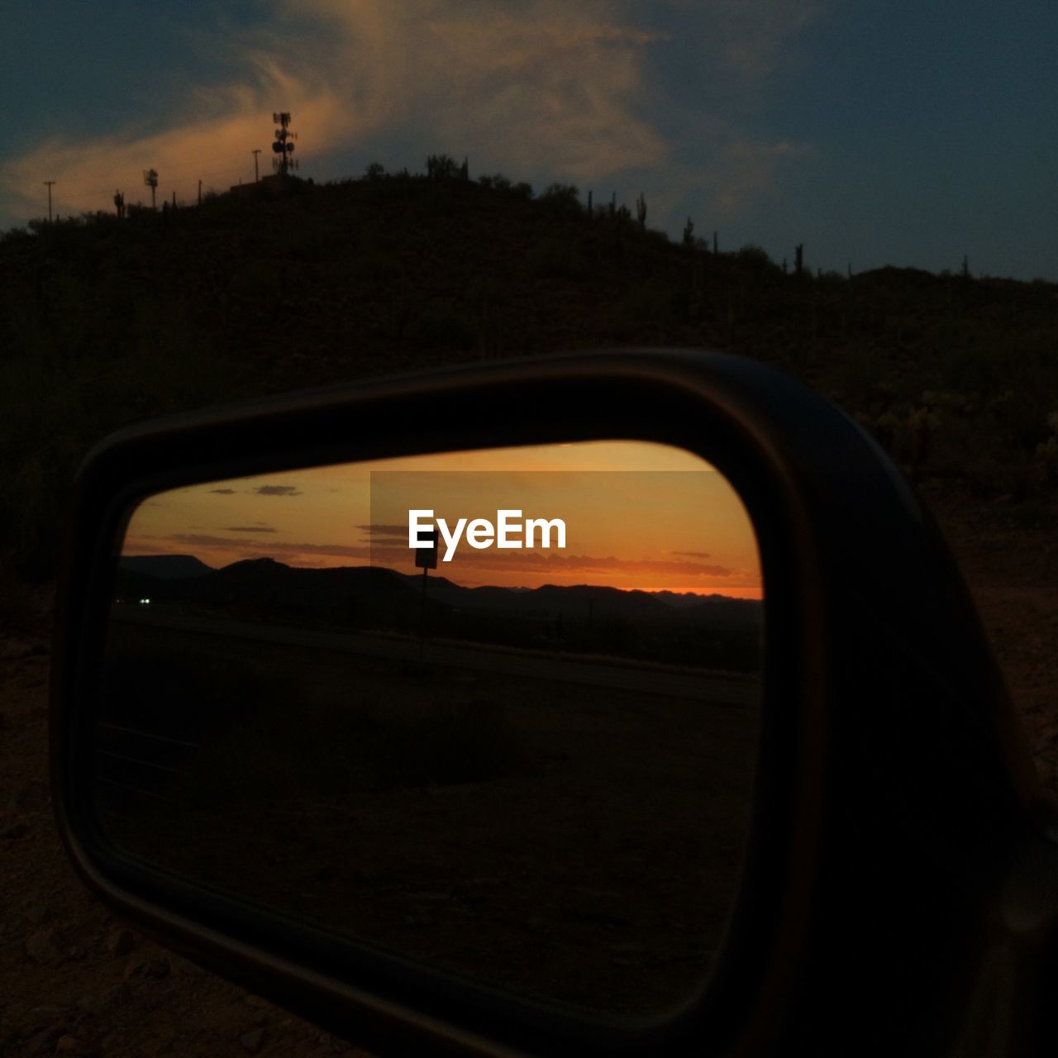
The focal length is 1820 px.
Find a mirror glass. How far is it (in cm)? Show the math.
Pixel: (448, 711)
Edge pixels: (109, 653), (749, 759)
Size in pixels = sqrt((749 - 109)^2 + (759 - 653)^2) = 649 px
Real size ≈ 15.5 cm
Distance from the camera = focal length * real size / size in pixels = 1820 * 15.5 / 649 = 43.5 cm
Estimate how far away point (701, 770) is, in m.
0.383
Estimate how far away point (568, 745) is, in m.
0.413
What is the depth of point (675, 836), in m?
0.385
